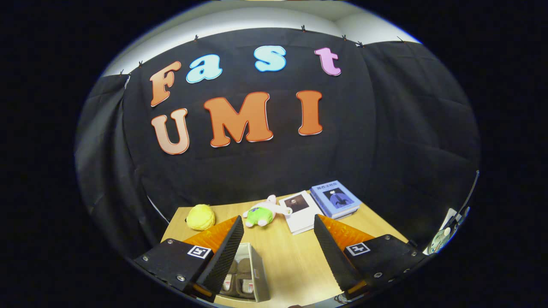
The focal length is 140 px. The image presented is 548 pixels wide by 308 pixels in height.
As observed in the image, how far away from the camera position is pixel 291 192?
0.90 meters

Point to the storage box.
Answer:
[257,273]

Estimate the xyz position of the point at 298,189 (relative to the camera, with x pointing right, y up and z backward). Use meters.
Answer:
(0.132, -0.225, -0.902)

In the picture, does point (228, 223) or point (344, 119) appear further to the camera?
point (344, 119)

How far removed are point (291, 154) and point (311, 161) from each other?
0.14 m

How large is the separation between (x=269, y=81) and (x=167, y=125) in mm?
672

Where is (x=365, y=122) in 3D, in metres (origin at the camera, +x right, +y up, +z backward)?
(0.608, 0.299, -0.807)

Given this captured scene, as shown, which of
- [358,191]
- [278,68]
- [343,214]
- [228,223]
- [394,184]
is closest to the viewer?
[228,223]

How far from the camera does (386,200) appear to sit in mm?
834

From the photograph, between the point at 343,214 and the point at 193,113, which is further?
the point at 193,113

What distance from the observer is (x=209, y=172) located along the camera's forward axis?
77.4 cm

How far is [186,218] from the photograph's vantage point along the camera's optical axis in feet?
2.08

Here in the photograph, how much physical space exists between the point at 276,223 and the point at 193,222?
0.41 meters

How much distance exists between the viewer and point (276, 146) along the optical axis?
2.562 ft

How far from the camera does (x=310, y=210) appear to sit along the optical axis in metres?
0.59

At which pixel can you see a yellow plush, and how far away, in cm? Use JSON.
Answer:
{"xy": [200, 217], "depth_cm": 54.6}

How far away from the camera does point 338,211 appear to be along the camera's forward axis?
498 millimetres

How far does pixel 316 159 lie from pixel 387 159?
1.844ft

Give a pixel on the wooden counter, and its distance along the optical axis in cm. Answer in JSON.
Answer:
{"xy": [291, 261], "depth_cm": 38.1}

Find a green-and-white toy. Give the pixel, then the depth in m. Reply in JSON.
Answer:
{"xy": [263, 212], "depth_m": 0.548}

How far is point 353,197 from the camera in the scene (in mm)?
554
